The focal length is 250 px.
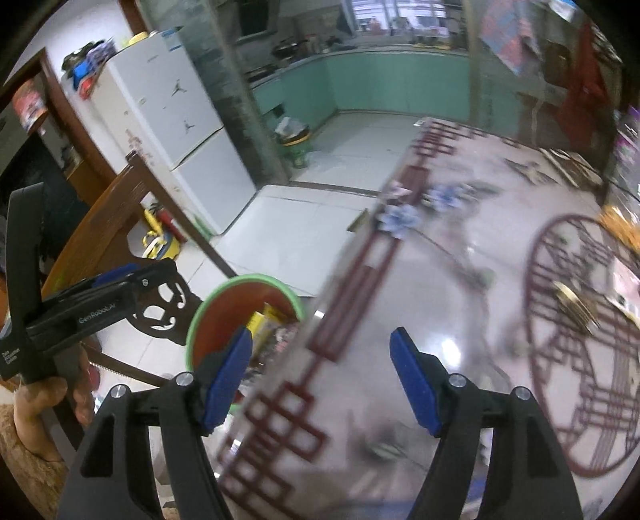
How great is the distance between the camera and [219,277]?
1.40 meters

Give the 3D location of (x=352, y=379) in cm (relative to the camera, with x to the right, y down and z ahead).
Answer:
(3.2, 11.0, 22.9)

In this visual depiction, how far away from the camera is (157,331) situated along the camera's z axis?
1.458 ft

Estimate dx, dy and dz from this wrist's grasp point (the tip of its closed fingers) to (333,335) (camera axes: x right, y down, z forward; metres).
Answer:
(0.013, 0.035, 0.132)

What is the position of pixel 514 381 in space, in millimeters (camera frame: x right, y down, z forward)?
(199, 115, 175)

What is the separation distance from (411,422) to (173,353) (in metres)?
1.39

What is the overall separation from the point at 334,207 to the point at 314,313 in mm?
1263

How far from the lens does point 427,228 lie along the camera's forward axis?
0.31 meters

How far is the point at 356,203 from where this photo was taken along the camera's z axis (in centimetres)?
143.1

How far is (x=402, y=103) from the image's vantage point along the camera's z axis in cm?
193.8

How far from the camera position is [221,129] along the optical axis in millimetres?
1308

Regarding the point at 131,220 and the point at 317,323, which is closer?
the point at 317,323

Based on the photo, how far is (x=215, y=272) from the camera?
56.45 inches

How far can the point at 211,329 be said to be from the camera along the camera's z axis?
0.45m

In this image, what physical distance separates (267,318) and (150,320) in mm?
266

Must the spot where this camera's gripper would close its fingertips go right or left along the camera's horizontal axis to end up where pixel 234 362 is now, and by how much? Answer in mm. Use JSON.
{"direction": "left", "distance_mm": 37}

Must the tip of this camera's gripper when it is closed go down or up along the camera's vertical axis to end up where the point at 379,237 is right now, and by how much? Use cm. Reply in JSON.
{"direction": "up", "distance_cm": 8.0}

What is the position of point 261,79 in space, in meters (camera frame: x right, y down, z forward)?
(-0.451, -1.441, 1.405)

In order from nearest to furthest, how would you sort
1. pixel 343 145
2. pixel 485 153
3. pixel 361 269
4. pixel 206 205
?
pixel 361 269
pixel 485 153
pixel 206 205
pixel 343 145

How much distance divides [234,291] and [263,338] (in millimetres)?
110

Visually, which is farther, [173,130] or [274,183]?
[274,183]

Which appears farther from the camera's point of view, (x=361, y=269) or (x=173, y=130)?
(x=173, y=130)

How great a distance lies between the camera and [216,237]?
162.5cm

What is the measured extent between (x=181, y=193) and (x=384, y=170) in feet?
4.44

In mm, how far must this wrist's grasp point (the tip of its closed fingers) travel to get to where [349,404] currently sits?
131

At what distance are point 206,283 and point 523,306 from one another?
151.3 cm

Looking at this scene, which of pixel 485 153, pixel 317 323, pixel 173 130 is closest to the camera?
pixel 317 323
